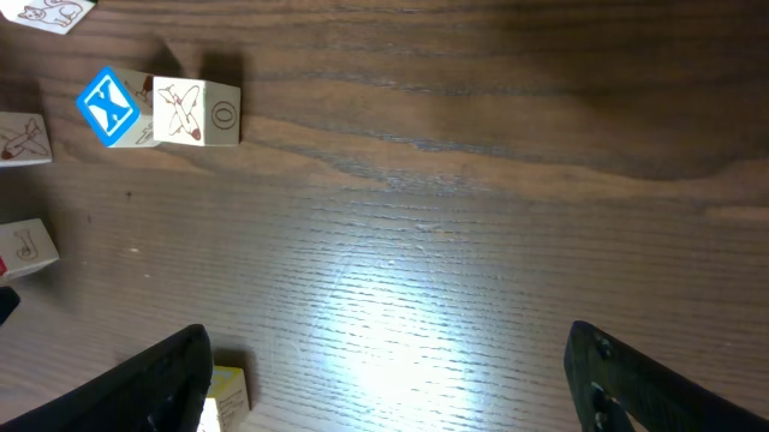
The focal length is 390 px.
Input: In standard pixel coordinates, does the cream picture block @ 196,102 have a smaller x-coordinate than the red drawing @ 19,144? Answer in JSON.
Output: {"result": "no"}
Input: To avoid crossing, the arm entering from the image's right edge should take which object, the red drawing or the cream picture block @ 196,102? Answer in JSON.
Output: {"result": "the cream picture block"}
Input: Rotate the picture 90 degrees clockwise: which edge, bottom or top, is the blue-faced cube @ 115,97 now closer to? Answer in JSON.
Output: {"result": "top"}
